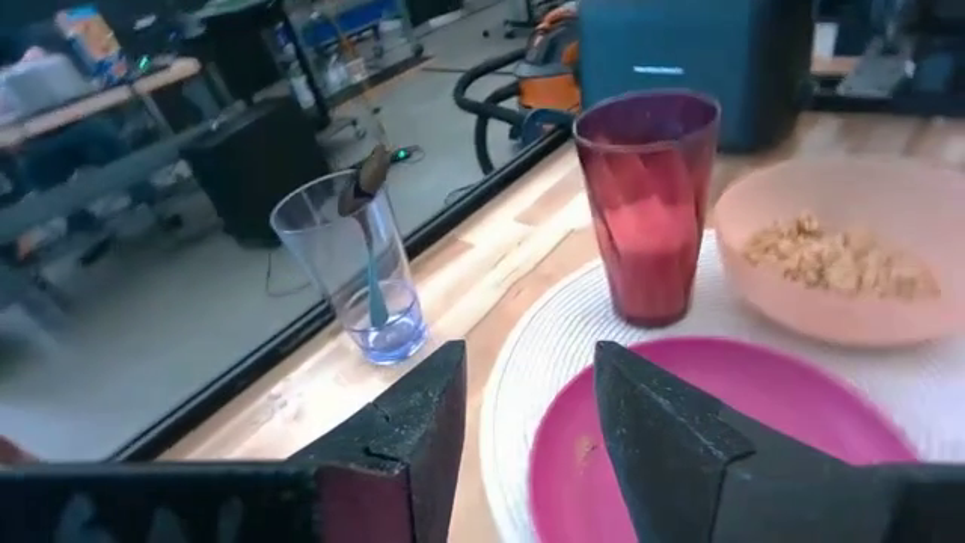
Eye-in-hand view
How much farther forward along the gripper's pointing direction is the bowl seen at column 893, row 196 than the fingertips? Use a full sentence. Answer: The approach-axis offset between the TCP and the bowl is 27.1cm.
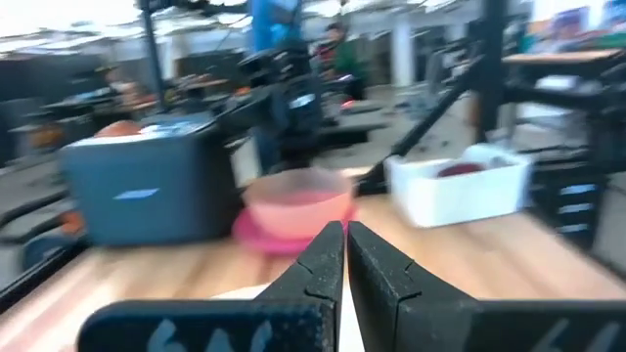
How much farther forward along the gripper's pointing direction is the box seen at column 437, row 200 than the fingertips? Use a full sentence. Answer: The approach-axis offset between the TCP and the box seen at column 437, row 200 is 34.3cm.
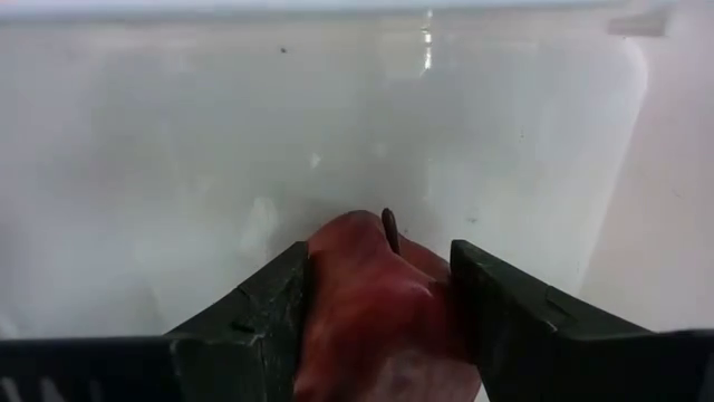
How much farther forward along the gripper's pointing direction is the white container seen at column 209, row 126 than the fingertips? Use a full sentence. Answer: The approach-axis offset between the TCP and the white container is 1.8cm.
